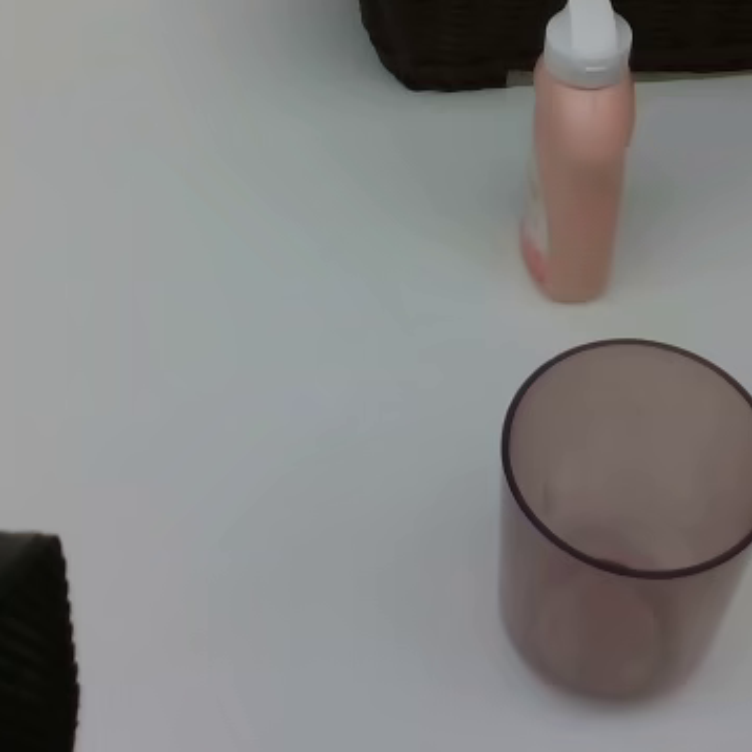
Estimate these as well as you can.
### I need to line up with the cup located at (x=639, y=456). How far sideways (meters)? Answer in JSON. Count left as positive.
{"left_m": -0.059}

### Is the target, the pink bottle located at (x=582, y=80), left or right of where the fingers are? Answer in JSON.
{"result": "right"}

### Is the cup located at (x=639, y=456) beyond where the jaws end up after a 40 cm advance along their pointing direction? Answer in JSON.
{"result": false}

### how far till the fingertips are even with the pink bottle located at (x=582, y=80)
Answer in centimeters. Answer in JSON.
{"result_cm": 29.4}

